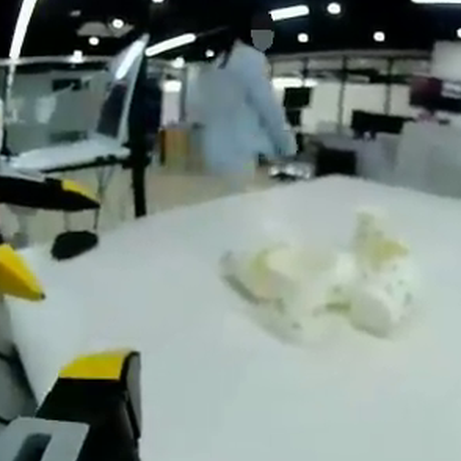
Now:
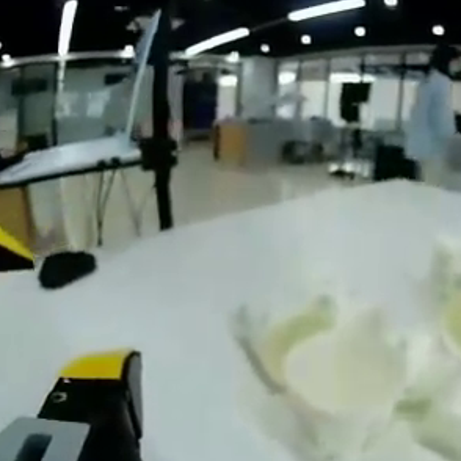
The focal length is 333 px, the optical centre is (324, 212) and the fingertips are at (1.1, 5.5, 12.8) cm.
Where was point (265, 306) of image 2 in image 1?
[245, 254]
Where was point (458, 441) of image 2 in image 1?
[375, 322]
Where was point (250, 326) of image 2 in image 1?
[234, 266]
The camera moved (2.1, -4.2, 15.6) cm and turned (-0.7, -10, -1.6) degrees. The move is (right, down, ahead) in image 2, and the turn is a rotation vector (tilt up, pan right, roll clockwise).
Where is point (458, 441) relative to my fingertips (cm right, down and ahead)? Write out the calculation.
Same point in image 1: (375, 322)
Lens distortion: too large to triangulate
Depth ~ 17.0 cm
Right of the camera ~ 8.9 cm
Down from the camera ~ 15.3 cm
Offset = (right, down, depth) - fingertips = (8.9, 15.3, 17.0) - (1.1, 5.5, 12.8) = (7.8, 9.8, 4.2) cm
Would the fingertips close on that exact spot? no
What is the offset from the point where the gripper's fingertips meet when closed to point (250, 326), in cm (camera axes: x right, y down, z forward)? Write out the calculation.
Same point in image 1: (234, 266)
Lens distortion: too large to triangulate
Depth ~ 26.9 cm
Right of the camera ~ -6.4 cm
Down from the camera ~ 9.8 cm
Offset = (right, down, depth) - fingertips = (-6.4, 9.8, 26.9) - (1.1, 5.5, 12.8) = (-7.5, 4.3, 14.1) cm
Would the fingertips close on that exact spot? no
